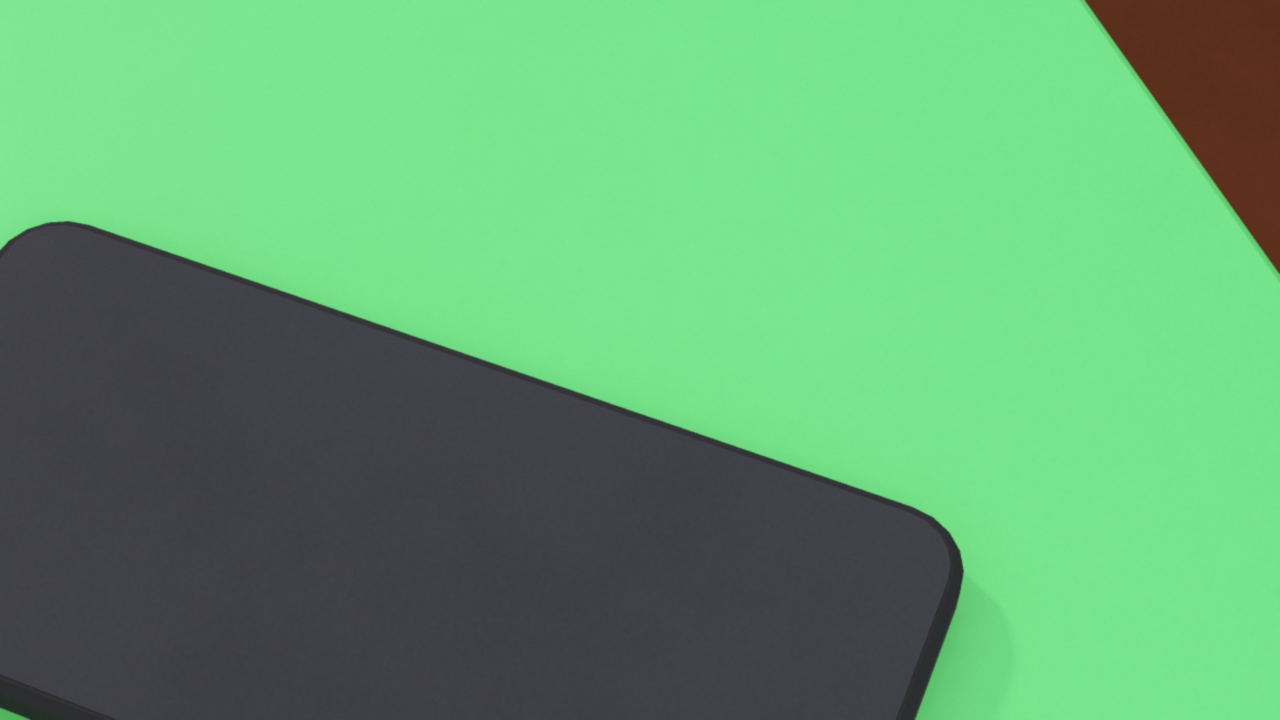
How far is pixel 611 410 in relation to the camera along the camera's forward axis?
345 mm

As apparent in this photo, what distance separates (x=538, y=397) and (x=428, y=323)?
2.6cm

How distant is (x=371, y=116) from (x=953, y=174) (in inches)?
3.61

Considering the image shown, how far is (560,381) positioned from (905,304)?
2.10 inches

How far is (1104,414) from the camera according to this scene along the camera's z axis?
0.355 metres

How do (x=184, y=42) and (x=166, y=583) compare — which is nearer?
(x=166, y=583)

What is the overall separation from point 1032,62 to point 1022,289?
0.147ft

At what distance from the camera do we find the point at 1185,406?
35.6 cm

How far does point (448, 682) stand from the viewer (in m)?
0.322

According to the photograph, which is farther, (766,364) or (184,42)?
(184,42)

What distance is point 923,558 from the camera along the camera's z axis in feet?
1.090

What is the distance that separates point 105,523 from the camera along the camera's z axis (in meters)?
0.335

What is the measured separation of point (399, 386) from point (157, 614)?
48 mm

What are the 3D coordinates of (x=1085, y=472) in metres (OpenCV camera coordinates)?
(0.064, 0.016, 0.349)

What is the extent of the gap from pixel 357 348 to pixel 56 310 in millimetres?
45

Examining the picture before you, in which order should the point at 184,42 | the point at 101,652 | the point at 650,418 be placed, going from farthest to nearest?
the point at 184,42
the point at 650,418
the point at 101,652

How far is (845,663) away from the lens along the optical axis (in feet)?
1.061

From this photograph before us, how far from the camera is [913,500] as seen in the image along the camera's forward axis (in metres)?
0.347

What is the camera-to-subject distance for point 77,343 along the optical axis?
0.351 m

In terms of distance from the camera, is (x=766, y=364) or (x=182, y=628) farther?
(x=766, y=364)

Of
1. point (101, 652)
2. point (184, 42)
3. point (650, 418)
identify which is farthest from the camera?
point (184, 42)

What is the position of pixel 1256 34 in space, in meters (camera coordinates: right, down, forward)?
(0.377, -0.199, 1.490)

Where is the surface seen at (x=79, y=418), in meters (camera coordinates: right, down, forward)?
(-0.079, 0.008, 0.344)
